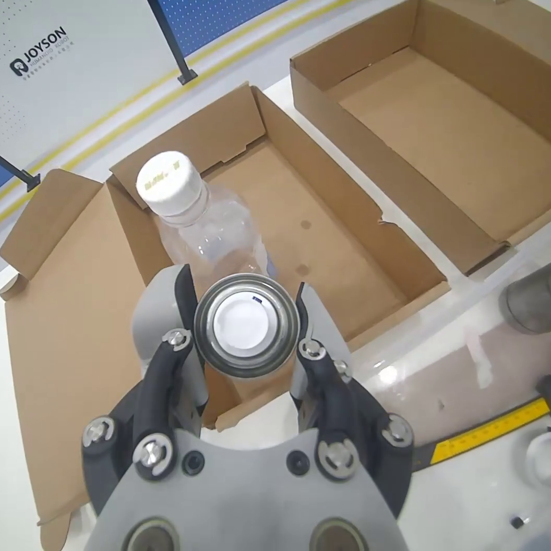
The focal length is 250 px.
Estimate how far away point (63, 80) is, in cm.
154.4
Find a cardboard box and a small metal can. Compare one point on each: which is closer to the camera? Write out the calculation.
Cardboard box: at (457, 104), depth ≈ 29.4 cm
Small metal can: at (247, 320), depth ≈ 10.7 cm
Depths: 10.7 < 29.4
Answer: small metal can
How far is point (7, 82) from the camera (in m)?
1.399
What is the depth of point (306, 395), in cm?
9.1
